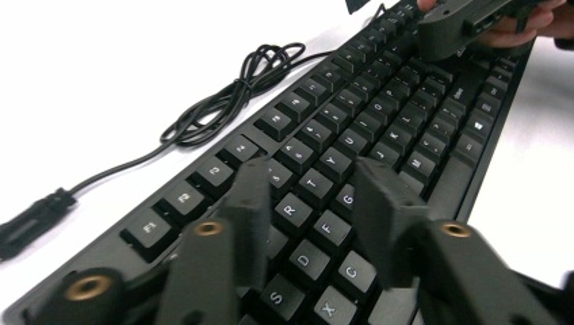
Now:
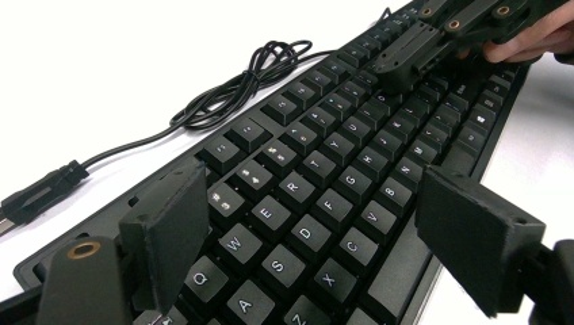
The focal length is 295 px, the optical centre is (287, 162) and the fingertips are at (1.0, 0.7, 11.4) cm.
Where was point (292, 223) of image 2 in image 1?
[289, 250]
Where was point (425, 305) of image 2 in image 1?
out of view
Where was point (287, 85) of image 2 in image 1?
[280, 96]
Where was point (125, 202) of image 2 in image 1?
[118, 234]
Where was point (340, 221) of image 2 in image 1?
[338, 245]
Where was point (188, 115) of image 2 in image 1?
[180, 131]
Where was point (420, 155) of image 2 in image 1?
[418, 168]
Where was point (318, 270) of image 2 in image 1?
[318, 299]
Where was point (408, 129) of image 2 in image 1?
[405, 140]
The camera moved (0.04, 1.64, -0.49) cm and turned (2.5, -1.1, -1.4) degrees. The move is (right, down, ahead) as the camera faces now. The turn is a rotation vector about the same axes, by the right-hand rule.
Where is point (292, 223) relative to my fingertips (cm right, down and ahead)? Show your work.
Match in image 1: (289, 250)
Lens distortion: small
Without the rotation = (289, 250) rotated by (-2.5, 1.1, 1.4) degrees = (292, 264)
Parallax in y = 264 - 223 = 41 px
Pixels from centre = 264 - 162 = 102 px
Depth = (focal length * move down - pixels from centre * move ahead) / parallax = (295 * 1.64 - 102 * (-0.49)) / 41 = (483.8 - (-49.98)) / 41 = 533.78 / 41 = 13.0 cm
Right of the camera = (x - centre x) * depth / focal length = (292 - 287) * 13.0 / 295 = 0.2 cm
Down from the camera = (y - centre y) * depth / focal length = (223 - 162) * 13.0 / 295 = 2.7 cm
Offset = (right, down, depth) - fingertips = (0.2, 2.7, 13.0) - (1.0, 0.7, 11.4) = (-0.8, 2.0, 1.6) cm
Between the fingers? no
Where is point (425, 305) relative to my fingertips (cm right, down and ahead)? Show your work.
Match in image 1: out of view, so can't triangulate
Estimated depth ~ 12.2 cm
Right of the camera = (x - centre x) * depth / focal length = (425 - 287) * 12.2 / 295 = 5.7 cm
Down from the camera = (y - centre y) * depth / focal length = (305 - 162) * 12.2 / 295 = 5.9 cm
Offset = (right, down, depth) - fingertips = (5.7, 5.9, 12.2) - (1.0, 0.7, 11.4) = (4.7, 5.2, 0.8) cm
Between the fingers? no
